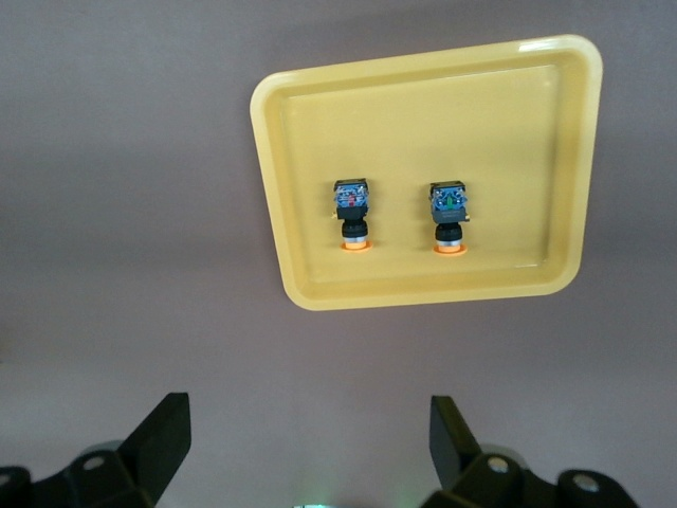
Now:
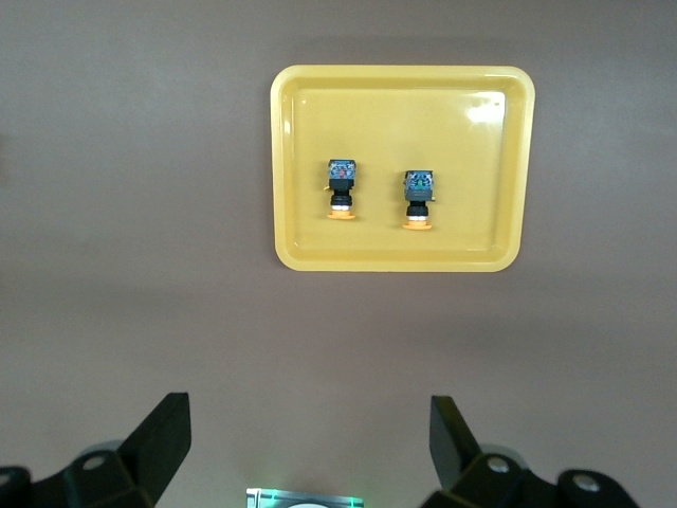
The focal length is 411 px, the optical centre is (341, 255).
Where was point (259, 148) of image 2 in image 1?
[250, 174]
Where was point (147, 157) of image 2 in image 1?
[125, 197]
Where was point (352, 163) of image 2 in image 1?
[363, 184]
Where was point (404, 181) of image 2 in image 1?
[430, 197]
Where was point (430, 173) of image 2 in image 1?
[461, 187]
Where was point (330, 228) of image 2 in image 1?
[345, 257]
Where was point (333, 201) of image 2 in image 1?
[345, 232]
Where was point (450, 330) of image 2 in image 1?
[495, 354]
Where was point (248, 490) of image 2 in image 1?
[294, 506]
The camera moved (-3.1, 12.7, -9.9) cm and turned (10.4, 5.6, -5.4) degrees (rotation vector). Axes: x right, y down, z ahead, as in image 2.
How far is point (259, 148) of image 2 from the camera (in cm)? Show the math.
Match in image 1: (250, 174)
Lens distortion: small
Corrected for the turn = (250, 174) rotated by (-10.4, -5.6, 5.4) degrees = (214, 238)
Disparity in y = 238 - 148 = 90 px
Pixels from centre = 238 - 255 = -17 px
Depth = (focal length * move down - pixels from centre * move ahead) / disparity = (411 * 12.7 - (-17) * (-9.9)) / 90 = (5219.7 - 168.3) / 90 = 5051.4 / 90 = 56.1 cm
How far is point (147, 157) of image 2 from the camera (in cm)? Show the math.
Match in image 1: (125, 197)
Lens distortion: small
Corrected for the turn = (125, 197) rotated by (-10.4, -5.6, 5.4) degrees = (78, 248)
Disparity in y = 248 - 157 = 91 px
Pixels from centre = 248 - 255 = -7 px
Depth = (focal length * move down - pixels from centre * move ahead) / disparity = (411 * 12.7 - (-7) * (-9.9)) / 91 = (5219.7 - 69.3) / 91 = 5150.4 / 91 = 56.6 cm
